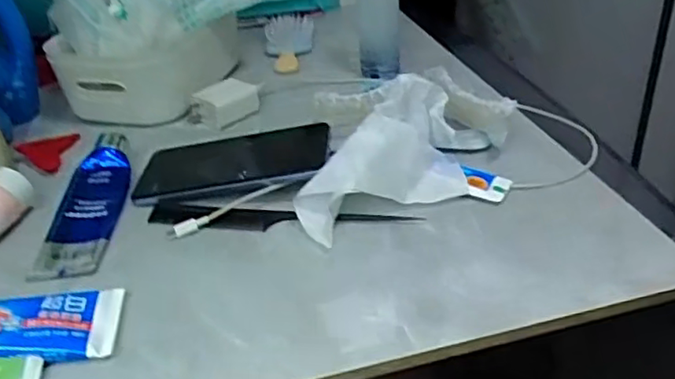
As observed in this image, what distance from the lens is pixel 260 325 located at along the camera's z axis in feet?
1.257

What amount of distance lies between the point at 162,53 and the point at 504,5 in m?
0.617

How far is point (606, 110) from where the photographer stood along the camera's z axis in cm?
130.0

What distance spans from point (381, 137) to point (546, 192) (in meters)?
0.133

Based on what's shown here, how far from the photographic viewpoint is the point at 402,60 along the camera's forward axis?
0.755 meters

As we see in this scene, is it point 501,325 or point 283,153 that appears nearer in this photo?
point 501,325

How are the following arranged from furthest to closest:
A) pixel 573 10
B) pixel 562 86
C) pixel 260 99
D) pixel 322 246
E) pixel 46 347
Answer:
1. pixel 562 86
2. pixel 573 10
3. pixel 260 99
4. pixel 322 246
5. pixel 46 347

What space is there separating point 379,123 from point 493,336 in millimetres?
190

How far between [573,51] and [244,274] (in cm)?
94.3

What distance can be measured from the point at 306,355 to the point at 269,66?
0.465m

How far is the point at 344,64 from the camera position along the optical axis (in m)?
0.695

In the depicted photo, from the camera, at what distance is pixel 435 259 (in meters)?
0.425

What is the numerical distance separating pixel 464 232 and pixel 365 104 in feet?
0.622

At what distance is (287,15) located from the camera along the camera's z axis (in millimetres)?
819

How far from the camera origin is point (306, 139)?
53.7 centimetres

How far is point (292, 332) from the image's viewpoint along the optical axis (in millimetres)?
377

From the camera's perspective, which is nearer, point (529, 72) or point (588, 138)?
point (588, 138)

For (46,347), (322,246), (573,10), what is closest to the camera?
(46,347)

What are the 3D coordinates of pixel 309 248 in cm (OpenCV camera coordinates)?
(-2.0, 4.2, 44.2)

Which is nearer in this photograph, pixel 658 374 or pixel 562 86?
pixel 658 374

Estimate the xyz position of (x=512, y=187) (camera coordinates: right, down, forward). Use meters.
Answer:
(0.135, -0.002, 0.485)

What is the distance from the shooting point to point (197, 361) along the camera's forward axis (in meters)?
0.362

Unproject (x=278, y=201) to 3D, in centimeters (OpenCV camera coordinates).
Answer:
(-4.5, 0.9, 48.0)
